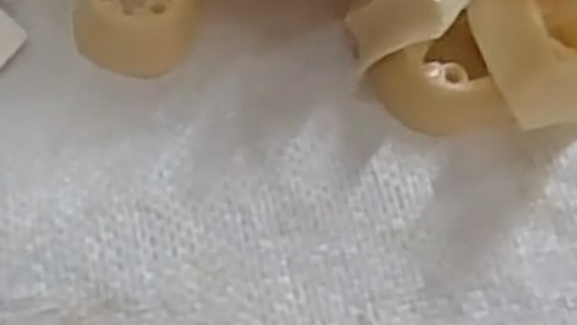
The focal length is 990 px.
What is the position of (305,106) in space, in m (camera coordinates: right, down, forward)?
(0.005, -0.017, 0.298)

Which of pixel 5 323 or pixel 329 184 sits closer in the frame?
pixel 5 323

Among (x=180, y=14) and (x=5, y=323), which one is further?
(x=180, y=14)

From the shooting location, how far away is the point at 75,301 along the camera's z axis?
265mm

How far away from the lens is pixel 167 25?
0.958 ft

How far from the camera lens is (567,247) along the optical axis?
0.289 m

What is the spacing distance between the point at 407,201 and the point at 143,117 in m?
0.080

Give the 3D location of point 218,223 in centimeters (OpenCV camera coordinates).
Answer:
(-2.0, 1.7, 27.9)

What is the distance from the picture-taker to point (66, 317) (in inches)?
10.34

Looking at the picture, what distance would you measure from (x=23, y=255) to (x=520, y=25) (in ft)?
0.493

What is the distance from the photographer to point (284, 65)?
30.3cm

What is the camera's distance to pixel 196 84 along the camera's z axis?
298 millimetres

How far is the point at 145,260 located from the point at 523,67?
4.56 inches

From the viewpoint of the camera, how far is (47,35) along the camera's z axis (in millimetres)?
296

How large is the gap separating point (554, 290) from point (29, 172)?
149mm

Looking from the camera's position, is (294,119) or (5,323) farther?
(294,119)

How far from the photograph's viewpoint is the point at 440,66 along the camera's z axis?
289 millimetres

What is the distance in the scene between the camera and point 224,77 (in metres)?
0.300

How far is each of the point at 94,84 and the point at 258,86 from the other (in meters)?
0.050

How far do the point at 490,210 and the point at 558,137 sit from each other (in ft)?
0.106

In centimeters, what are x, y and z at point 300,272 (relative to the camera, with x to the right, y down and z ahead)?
(0.3, 3.0, 27.6)
